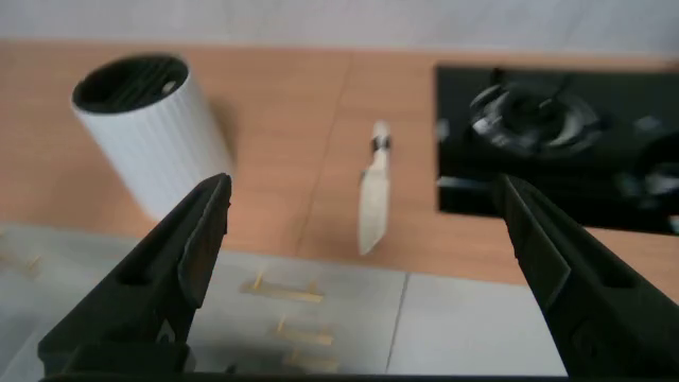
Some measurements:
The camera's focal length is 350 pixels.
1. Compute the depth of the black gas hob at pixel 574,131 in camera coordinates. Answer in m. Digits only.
0.555
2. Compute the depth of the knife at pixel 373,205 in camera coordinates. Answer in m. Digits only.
0.475
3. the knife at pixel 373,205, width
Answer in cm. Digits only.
4.0
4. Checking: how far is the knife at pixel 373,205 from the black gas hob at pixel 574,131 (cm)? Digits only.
36.0
